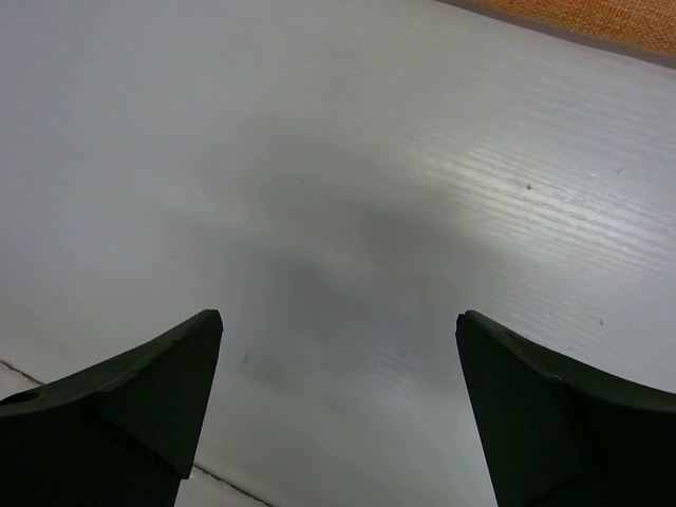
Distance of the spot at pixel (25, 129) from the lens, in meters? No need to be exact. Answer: approximately 0.26 meters
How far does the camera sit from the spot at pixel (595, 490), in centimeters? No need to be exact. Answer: approximately 7 centimeters
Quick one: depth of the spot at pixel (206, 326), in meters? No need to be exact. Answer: approximately 0.13 meters
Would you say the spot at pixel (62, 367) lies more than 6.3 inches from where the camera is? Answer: yes
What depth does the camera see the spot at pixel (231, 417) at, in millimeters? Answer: approximately 256 millimeters
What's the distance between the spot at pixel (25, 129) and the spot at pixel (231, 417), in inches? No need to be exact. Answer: approximately 9 inches
